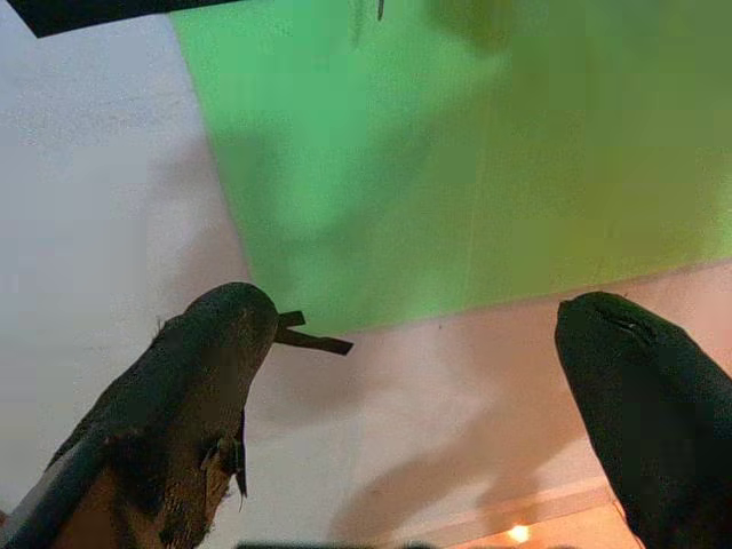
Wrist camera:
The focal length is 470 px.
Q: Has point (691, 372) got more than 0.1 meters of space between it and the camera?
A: no
